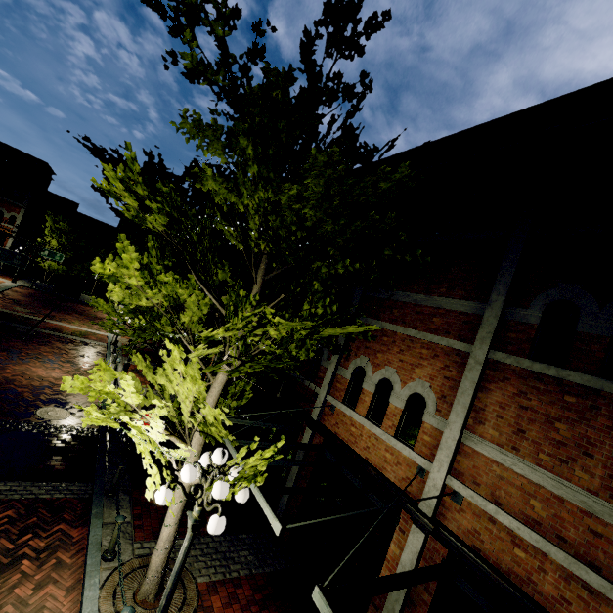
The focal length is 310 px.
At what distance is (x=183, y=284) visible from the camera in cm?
639

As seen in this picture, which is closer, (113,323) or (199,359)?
(199,359)

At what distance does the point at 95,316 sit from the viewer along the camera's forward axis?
28843 mm

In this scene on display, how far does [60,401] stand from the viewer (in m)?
12.2

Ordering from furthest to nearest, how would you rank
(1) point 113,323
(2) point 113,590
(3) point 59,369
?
1. (3) point 59,369
2. (1) point 113,323
3. (2) point 113,590

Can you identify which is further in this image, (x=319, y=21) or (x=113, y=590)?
(x=113, y=590)

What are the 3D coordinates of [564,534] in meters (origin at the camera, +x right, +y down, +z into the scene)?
(3.71, 3.27, 4.44)

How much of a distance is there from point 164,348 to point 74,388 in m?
7.97

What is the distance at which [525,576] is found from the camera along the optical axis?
462 cm

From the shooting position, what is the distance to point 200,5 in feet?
11.4

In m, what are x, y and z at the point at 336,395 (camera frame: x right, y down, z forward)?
(0.89, 2.59, 9.04)

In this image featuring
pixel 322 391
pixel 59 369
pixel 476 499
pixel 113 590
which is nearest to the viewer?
pixel 476 499

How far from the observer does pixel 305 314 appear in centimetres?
444

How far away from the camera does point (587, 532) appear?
168 inches

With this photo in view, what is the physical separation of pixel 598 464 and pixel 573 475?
367 millimetres

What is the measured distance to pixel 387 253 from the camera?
5.34 meters

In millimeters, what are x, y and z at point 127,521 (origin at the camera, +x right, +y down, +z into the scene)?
(-4329, 5224, 7565)

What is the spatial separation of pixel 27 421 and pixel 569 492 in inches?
558

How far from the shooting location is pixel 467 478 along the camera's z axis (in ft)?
18.5

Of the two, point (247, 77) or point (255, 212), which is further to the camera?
point (255, 212)

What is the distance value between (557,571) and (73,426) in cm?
1328

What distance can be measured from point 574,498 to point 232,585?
6.94m

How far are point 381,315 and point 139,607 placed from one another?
7965mm
